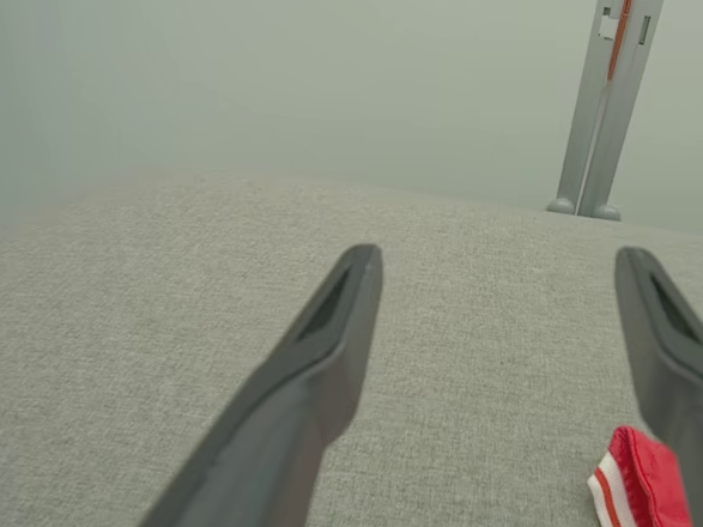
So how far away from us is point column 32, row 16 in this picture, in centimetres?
81.5 cm

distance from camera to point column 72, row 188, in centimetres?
93.3 cm

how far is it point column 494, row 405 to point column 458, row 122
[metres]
0.563 m

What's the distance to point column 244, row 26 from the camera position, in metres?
0.770 m

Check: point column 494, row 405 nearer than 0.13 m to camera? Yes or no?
no

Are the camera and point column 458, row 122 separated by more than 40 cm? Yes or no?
yes

